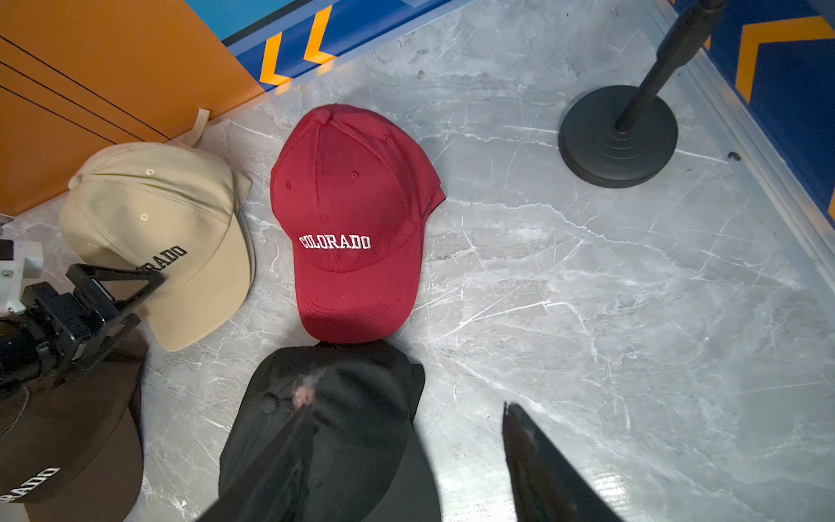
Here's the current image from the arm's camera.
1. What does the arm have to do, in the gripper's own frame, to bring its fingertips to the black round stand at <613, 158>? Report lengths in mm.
220 millimetres to the right, 34 millimetres up and 266 millimetres forward
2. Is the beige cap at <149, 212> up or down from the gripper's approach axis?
Down
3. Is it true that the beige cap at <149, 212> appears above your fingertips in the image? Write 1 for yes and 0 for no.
1
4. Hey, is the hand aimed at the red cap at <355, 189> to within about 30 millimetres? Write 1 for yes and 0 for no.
0
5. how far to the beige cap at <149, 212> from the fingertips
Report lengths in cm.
42.2 centimetres
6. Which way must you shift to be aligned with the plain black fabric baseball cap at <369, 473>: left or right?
Left
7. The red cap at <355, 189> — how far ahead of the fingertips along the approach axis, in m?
0.219 metres
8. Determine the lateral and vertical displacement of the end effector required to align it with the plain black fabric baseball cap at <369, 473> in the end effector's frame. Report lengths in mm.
34 millimetres to the left and 182 millimetres down
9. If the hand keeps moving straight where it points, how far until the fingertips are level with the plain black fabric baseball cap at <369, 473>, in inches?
3.3 inches
